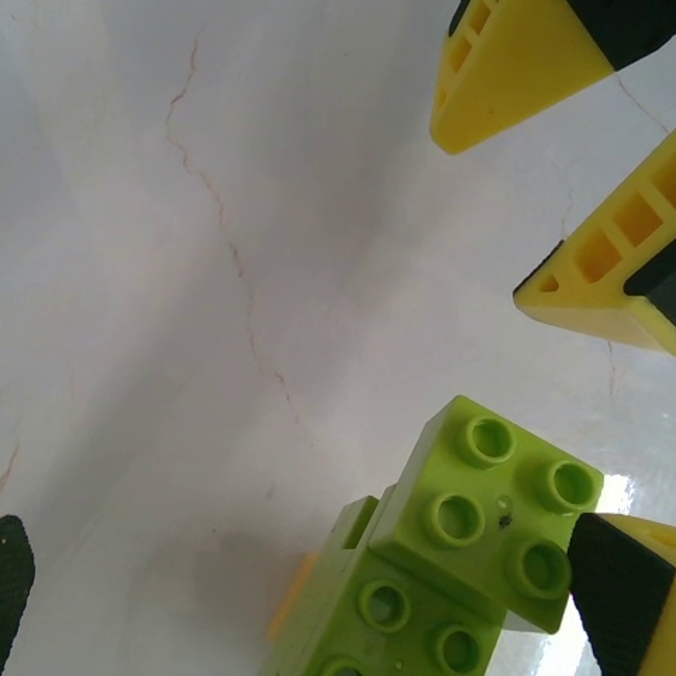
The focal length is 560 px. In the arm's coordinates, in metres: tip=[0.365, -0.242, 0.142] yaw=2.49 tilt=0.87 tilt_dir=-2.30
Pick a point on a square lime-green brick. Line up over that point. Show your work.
Square lime-green brick: at (487, 500)
Spot straight below the gripper: (270, 566)
Error right in the image ≈ 0.037 m
Error up in the image ≈ 0.007 m
Image right, in the arm's axes = (cos(yaw), sin(yaw)) = (cos(2.49), sin(2.49)) = (-0.795, 0.606)
Image up, in the arm's axes = (-sin(yaw), cos(yaw)) = (-0.606, -0.795)
Move = error right · image right + error up · image up = 0.037 · (-0.795, 0.606) + 0.007 · (-0.606, -0.795) = (-0.034, 0.017) m
New position = tip + move = (0.365, -0.242) + (-0.034, 0.017) = (0.331, -0.225) m
Distance to move = √((-0.034)² + 0.017²) = 0.038 m
Lined up already (within 0.02 m)? 0.038 ≥ 0.02, so no
